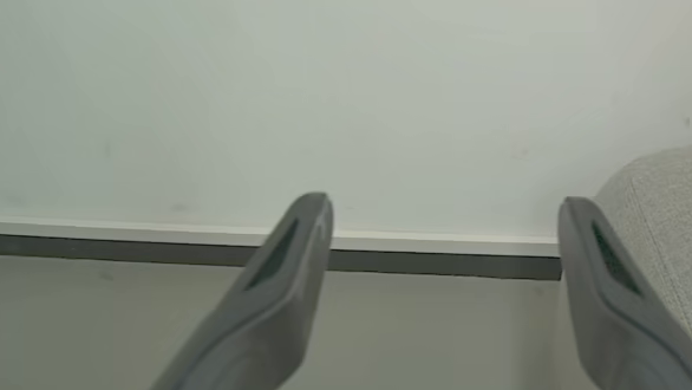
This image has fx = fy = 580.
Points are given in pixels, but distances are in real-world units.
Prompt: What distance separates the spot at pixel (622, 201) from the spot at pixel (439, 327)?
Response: Estimated: 389 millimetres.

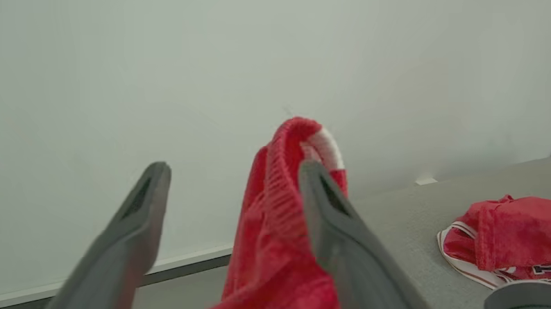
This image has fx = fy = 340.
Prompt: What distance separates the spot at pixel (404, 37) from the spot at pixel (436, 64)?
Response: Estimated: 159 millimetres.

